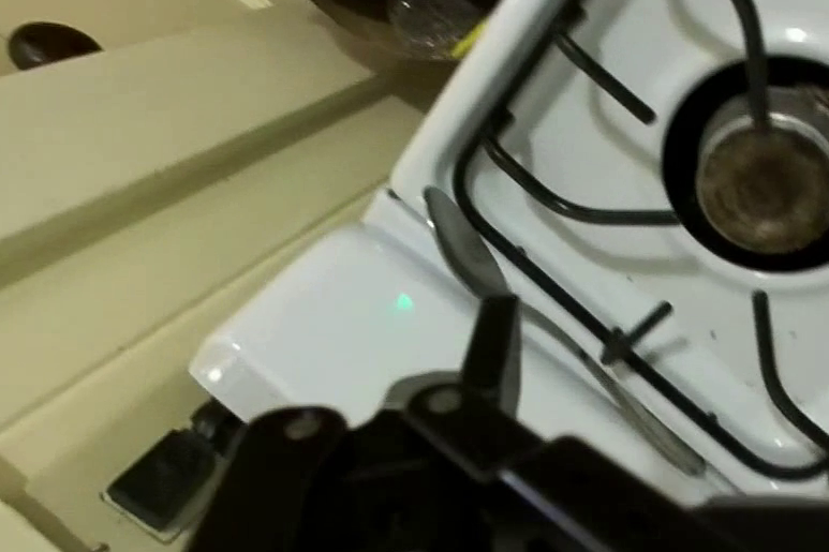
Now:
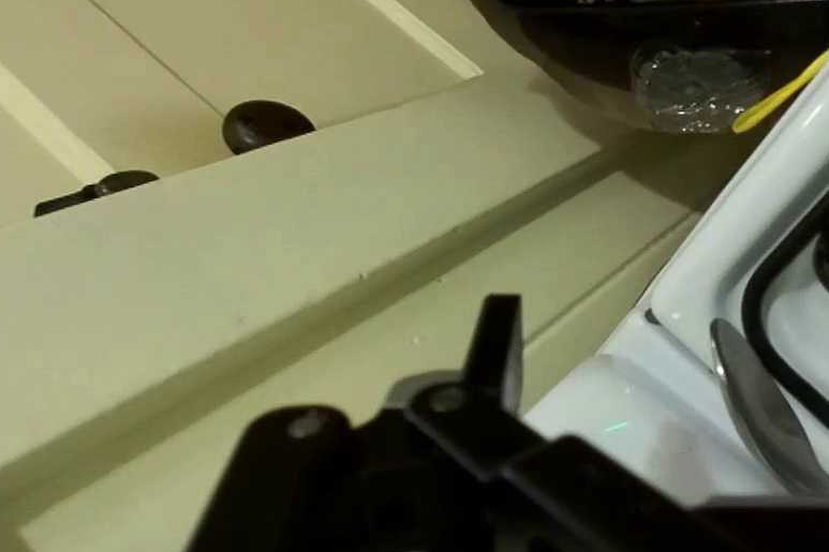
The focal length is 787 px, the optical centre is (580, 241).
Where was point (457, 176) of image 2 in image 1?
[242, 93]
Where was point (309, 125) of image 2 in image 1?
[96, 46]
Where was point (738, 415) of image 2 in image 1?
[445, 255]
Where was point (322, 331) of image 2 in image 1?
[124, 216]
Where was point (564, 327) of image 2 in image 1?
[340, 218]
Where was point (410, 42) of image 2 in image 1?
out of view
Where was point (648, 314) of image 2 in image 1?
[390, 190]
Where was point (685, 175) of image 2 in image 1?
hidden
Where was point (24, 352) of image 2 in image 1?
out of view
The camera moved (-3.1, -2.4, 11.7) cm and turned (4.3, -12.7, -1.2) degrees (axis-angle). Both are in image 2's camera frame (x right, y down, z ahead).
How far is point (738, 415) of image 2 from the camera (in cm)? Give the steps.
In image 1: (445, 255)
Lens distortion: small
Without the rotation = (445, 255) rotated by (-4.3, 12.7, 1.2) degrees = (620, 313)
Shift in x = 620 − 738 = -118 px
Pixels from centre = 620 − 580 = 40 px
Depth = (focal length × move right − pixels from centre × move ahead) / shift = (787 × (-3.1) − 40 × 11.7) / (-118) = (-2439.7 − 468) / (-118) = -2907.7 / (-118) = 24.6 cm
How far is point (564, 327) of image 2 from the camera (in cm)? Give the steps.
In image 1: (340, 218)
Lens distortion: small
Without the rotation = (340, 218) rotated by (-4.3, 12.7, 1.2) degrees = (521, 274)
Shift in y = 274 − 327 = -53 px
Pixels from centre = 274 − 241 = 33 px
Depth = (focal length × move down − pixels from centre × move ahead) / shift = (787 × (-2.4) − 33 × 11.7) / (-53) = (-1888.8 − 386.1) / (-53) = -2274.9 / (-53) = 42.9 cm
